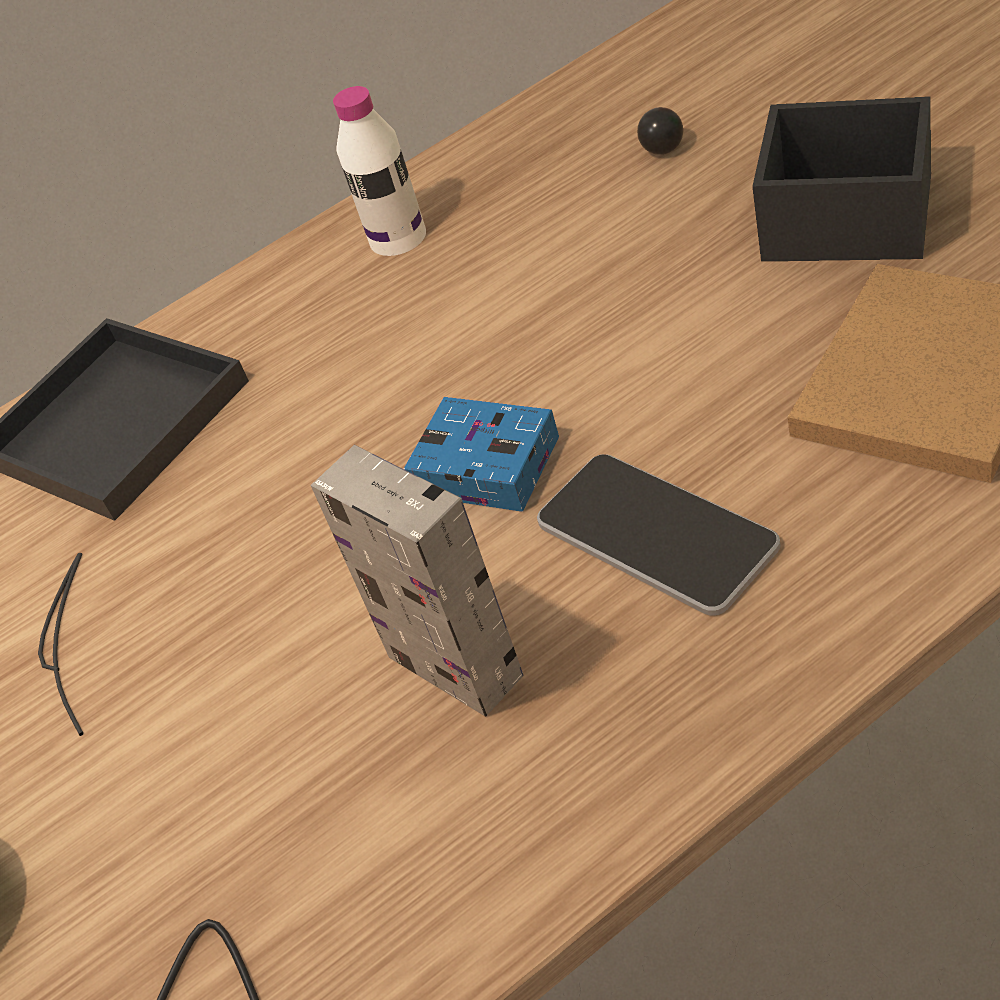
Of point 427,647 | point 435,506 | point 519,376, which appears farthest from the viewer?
point 519,376

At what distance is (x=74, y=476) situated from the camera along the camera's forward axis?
115.9cm

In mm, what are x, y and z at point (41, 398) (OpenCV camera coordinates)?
(-380, -84, 1221)

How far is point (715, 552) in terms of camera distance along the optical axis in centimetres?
95.7

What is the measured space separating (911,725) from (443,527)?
1.076 metres

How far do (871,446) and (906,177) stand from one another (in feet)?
0.726

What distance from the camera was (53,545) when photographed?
1.114 m

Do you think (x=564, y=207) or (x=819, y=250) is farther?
(x=564, y=207)

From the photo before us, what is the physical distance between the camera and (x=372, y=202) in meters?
1.230

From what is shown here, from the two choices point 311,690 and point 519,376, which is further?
point 519,376

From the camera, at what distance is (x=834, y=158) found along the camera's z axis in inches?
46.75

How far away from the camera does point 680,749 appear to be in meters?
0.871

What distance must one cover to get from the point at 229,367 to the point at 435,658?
381 millimetres

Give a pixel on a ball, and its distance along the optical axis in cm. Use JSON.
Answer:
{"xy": [660, 130], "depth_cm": 125.4}

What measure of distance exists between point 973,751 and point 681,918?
1.271ft

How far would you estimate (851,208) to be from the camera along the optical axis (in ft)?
3.605

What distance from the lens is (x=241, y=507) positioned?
1097 mm

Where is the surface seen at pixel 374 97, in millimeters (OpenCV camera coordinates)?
(-252, -809, 2962)
